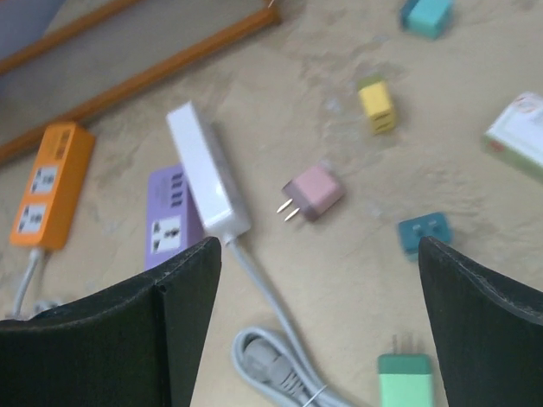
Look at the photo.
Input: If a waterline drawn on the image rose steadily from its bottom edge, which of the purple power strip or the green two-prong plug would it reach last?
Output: the purple power strip
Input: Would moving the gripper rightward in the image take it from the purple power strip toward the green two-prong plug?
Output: yes
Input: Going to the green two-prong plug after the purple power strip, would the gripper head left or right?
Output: right
